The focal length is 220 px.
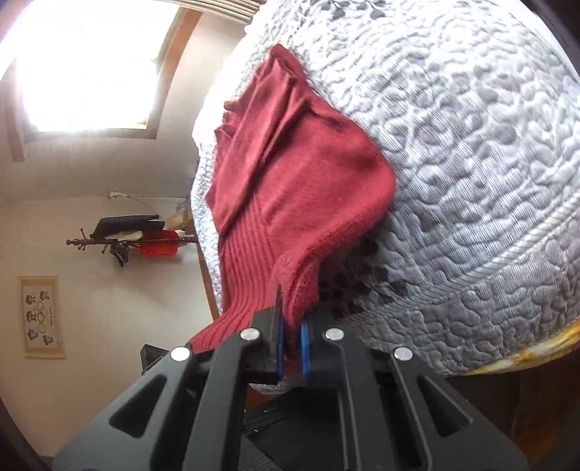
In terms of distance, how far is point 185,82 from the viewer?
1456mm

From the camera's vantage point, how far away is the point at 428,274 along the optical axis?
177mm

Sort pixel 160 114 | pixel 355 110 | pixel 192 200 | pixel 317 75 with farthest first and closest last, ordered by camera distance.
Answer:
pixel 160 114 > pixel 192 200 > pixel 317 75 > pixel 355 110

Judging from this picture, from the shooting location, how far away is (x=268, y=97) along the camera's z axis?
34.8 centimetres

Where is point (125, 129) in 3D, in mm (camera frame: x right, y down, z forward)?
(-1645, -1078, 1558)

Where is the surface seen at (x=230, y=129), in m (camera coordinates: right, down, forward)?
(-0.149, -0.267, 0.486)

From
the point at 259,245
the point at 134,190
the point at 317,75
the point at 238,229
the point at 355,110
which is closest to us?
the point at 355,110

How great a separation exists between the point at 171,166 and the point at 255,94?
2.390m

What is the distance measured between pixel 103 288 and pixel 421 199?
2.590m

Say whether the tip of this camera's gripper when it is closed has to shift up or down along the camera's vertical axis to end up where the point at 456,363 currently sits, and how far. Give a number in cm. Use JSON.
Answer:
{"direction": "down", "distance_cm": 9.8}

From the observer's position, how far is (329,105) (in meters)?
0.257

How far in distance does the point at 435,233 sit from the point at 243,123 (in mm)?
416

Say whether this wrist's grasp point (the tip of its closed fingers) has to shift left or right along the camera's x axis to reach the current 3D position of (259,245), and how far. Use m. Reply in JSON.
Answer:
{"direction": "left", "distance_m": 0.059}

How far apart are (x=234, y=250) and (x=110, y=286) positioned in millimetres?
2186

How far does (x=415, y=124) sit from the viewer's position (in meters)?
0.180

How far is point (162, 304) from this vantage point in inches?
80.47

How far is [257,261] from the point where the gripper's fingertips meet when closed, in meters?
0.295

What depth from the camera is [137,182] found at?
7.116ft

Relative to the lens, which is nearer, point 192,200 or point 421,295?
point 421,295

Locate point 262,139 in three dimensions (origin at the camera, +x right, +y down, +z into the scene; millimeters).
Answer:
(-51, -175, 366)

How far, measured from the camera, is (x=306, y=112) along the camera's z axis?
288 millimetres

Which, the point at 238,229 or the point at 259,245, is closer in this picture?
the point at 259,245

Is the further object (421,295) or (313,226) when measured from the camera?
(313,226)

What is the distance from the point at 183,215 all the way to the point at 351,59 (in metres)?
2.688

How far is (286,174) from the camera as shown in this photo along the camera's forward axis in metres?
0.332

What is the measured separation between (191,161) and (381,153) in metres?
2.612

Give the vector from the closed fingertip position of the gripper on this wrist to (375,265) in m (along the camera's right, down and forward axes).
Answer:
(0.088, -0.008, 0.096)
